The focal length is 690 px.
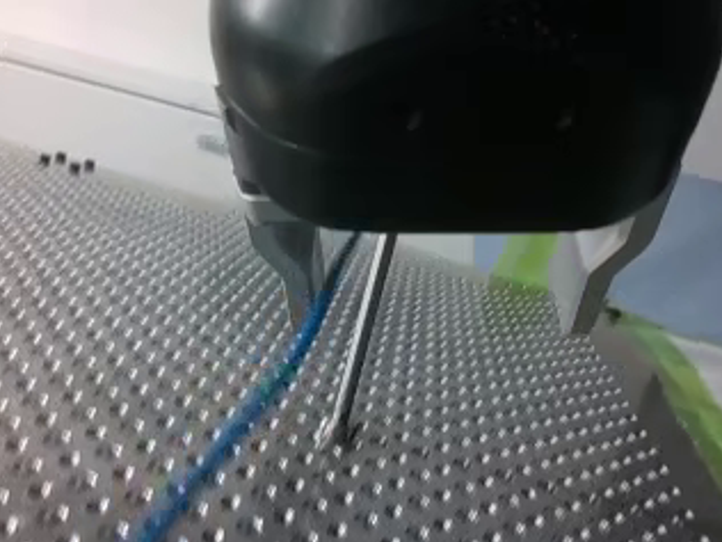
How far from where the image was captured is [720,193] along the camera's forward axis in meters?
1.050

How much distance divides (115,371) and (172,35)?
118.8cm

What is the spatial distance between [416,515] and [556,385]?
20.0 cm

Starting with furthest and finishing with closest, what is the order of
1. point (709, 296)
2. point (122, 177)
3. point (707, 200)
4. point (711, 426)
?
1. point (707, 200)
2. point (709, 296)
3. point (122, 177)
4. point (711, 426)

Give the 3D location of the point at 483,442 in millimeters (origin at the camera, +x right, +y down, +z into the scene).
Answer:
(61, 85, 341)

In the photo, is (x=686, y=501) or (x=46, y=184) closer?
(x=686, y=501)

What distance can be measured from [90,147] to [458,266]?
76.6 centimetres

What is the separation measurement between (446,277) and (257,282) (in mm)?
208

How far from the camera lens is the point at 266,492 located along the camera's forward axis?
26.1cm

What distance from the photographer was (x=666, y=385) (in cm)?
49.3

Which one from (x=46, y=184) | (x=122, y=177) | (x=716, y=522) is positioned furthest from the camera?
(x=122, y=177)

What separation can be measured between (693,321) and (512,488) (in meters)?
0.571

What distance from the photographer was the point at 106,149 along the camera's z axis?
1.182 m

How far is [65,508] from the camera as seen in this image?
0.751 feet

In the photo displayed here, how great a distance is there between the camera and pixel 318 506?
0.860 feet

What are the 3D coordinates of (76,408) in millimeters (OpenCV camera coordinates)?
(-116, 56, 287)

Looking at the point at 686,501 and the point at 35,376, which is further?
the point at 686,501

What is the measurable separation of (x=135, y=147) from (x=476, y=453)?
0.991 metres

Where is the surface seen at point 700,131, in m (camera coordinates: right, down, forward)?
(0.616, -0.253, 1.252)

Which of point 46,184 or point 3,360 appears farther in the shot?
point 46,184

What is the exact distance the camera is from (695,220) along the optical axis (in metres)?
0.978

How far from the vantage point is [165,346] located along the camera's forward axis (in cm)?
36.3

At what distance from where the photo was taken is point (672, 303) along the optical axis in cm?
81.3
